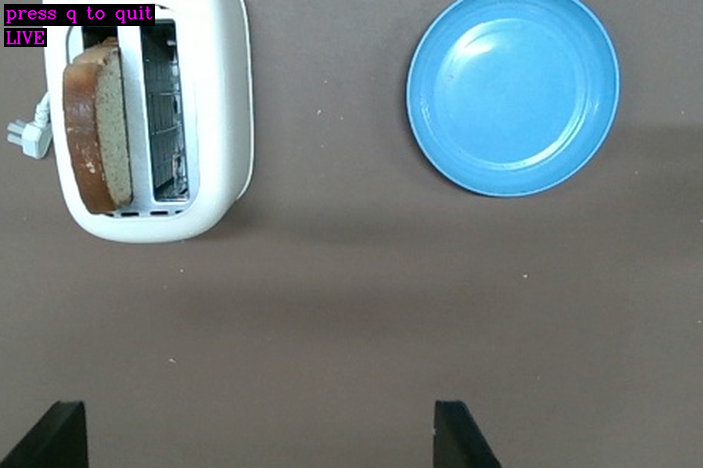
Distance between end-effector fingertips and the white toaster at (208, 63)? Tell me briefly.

That's about 0.300 m.

